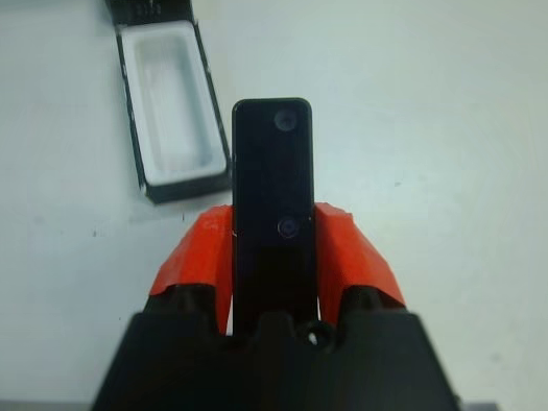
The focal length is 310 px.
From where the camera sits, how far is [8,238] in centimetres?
16.1

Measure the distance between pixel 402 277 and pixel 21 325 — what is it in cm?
20.1

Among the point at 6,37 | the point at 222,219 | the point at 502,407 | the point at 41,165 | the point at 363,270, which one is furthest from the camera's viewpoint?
the point at 6,37

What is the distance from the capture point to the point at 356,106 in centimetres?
21.3

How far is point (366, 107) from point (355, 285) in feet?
0.547

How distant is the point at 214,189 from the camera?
177mm

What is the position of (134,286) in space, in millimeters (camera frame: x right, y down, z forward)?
(-74, 43, 160)

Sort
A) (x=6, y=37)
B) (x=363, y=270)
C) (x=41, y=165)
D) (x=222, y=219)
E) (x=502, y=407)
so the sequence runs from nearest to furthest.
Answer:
1. (x=363, y=270)
2. (x=222, y=219)
3. (x=502, y=407)
4. (x=41, y=165)
5. (x=6, y=37)

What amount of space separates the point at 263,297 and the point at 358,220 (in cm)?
9.9

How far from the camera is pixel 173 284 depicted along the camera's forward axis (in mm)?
74

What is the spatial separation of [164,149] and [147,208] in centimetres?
3.6

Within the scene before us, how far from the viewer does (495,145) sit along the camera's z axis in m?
0.210

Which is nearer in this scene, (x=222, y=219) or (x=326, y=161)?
(x=222, y=219)

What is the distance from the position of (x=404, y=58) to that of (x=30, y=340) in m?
0.282

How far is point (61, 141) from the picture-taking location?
0.186 meters

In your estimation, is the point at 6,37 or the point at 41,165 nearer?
the point at 41,165

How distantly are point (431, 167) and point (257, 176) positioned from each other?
0.138 meters

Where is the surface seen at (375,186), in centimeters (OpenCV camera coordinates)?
(6.2, -1.1, 19.3)

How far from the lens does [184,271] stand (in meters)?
0.077

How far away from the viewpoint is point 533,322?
16.9 centimetres

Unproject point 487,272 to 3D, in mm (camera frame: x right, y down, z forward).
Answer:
(124, 39, 178)

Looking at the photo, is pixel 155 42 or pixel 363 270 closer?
pixel 363 270

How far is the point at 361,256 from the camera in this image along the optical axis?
0.084 meters
